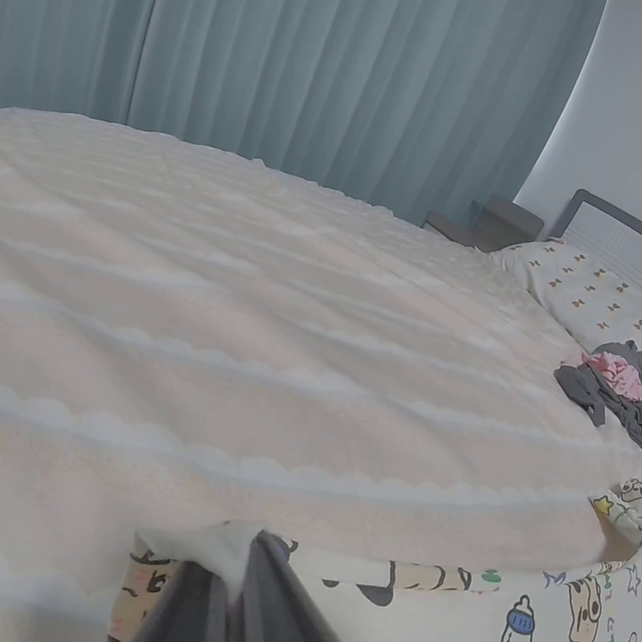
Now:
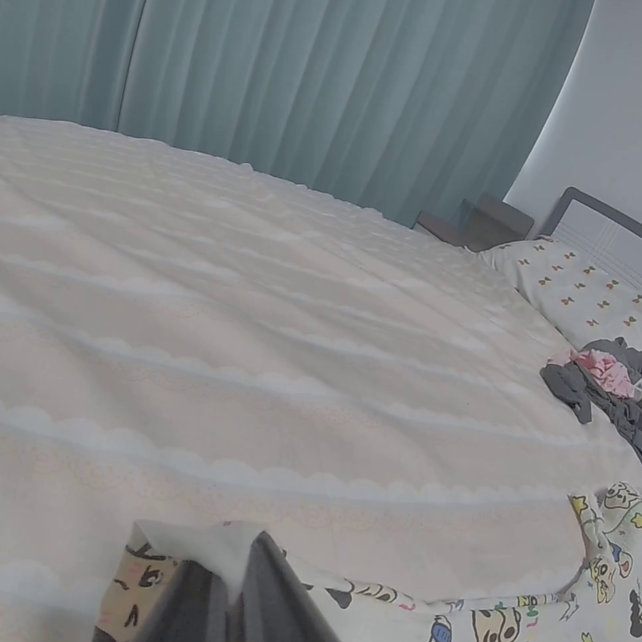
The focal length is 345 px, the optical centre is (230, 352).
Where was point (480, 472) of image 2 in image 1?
[503, 472]
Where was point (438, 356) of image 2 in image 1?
[457, 354]
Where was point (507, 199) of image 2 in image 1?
[517, 201]
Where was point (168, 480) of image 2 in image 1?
[196, 478]
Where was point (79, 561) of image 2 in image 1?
[102, 566]
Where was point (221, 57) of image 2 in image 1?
[233, 52]
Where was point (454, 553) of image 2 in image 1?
[483, 554]
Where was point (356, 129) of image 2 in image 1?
[367, 127]
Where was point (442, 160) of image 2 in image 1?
[453, 160]
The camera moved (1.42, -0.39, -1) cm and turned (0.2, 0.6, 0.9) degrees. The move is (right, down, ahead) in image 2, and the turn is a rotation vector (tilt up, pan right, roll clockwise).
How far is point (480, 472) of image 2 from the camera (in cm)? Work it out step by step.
Match in image 1: (503, 472)
Lens distortion: too large to triangulate
Depth by eye ≈ 23.2 cm
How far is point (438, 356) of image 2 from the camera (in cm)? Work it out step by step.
Match in image 1: (457, 354)
Lens distortion: too large to triangulate
Depth by eye ≈ 36.0 cm
